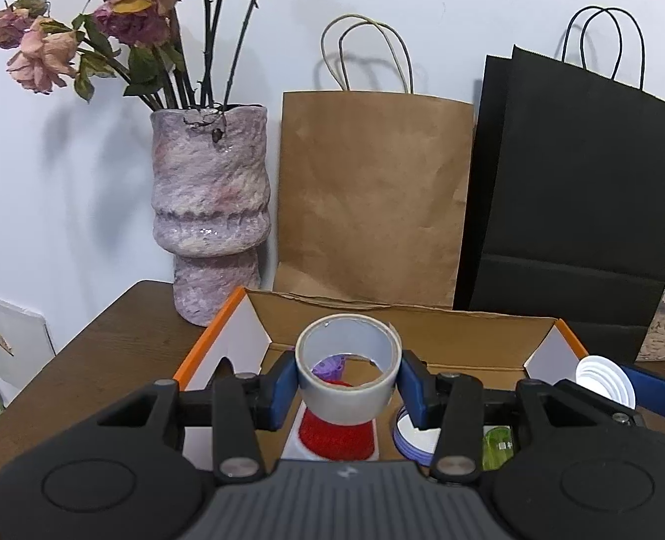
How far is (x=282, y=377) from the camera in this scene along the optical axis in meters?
0.121

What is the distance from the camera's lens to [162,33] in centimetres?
22.9

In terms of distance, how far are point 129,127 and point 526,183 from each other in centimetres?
49.6

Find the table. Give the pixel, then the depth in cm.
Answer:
[117, 334], 37.1 cm

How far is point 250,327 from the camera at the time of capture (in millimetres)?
340

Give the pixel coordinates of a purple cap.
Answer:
(328, 365)

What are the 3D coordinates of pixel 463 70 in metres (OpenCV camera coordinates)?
(0.146, -0.226, 0.355)

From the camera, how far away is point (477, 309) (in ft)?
1.136

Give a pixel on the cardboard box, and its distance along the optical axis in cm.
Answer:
[430,334], 35.0 cm

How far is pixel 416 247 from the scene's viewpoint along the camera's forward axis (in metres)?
0.367

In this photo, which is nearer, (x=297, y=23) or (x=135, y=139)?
(x=297, y=23)

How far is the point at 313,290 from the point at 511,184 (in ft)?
0.781

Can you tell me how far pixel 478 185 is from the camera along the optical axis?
342 mm

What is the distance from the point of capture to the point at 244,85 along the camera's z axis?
39.6 centimetres

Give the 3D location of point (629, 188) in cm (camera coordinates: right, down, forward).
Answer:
(29.7, -8.3, 27.6)

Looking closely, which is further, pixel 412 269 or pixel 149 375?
pixel 412 269

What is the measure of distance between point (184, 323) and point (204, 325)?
2.9cm

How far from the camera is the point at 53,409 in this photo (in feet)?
0.827

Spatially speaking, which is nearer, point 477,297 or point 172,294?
point 477,297

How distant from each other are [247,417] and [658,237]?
1.405 feet
